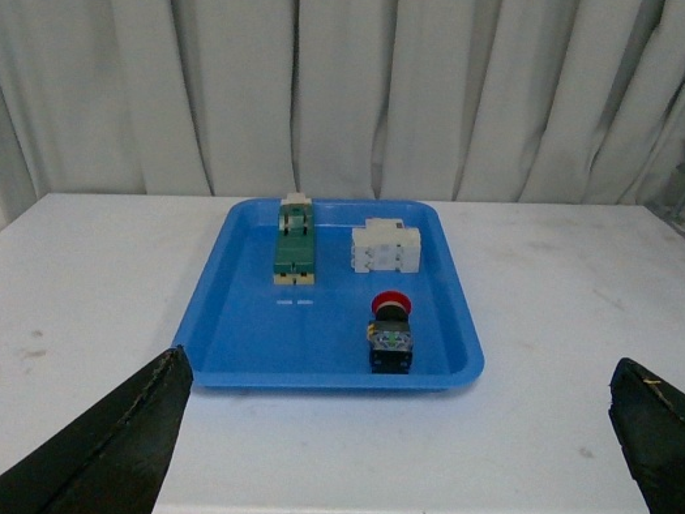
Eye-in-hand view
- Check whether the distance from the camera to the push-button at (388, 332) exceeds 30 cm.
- Yes
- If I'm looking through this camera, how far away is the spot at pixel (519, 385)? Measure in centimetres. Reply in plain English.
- Roughly 45.7 cm from the viewpoint.
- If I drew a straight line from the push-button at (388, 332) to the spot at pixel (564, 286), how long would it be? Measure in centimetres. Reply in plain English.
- The distance is about 25.0 cm.
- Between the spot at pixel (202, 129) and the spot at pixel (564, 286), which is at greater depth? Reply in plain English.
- the spot at pixel (202, 129)
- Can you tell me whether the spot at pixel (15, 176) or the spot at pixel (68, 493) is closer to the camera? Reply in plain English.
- The spot at pixel (68, 493) is the nearer one.
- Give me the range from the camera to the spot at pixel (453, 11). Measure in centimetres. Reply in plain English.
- Around 58.8 cm.
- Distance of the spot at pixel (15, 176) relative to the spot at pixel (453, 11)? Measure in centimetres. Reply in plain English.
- I'd say 61.4 cm.
